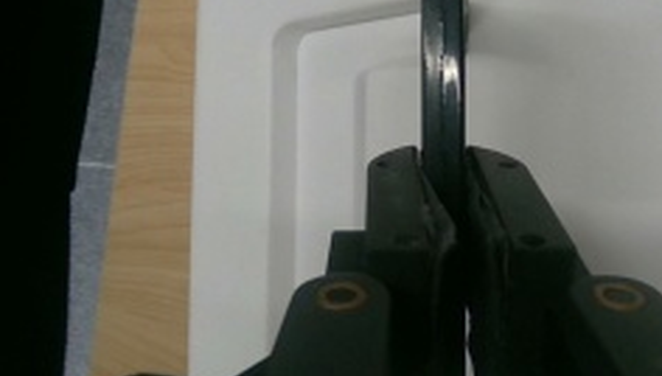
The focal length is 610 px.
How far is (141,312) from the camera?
0.423 metres

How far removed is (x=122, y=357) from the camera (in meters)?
0.432

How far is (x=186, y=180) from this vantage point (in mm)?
402

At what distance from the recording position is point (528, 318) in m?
0.074

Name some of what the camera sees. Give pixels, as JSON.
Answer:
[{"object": "thin black handle", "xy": [441, 49]}]

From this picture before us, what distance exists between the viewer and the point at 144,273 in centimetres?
42.3

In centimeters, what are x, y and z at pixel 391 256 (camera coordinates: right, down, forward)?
(0.8, 0.9, 7.7)

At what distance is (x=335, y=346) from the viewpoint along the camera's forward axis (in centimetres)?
6.4

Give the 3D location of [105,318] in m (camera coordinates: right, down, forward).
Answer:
(-0.156, 0.090, 0.445)

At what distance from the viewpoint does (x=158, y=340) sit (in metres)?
0.412

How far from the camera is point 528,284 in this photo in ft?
0.241
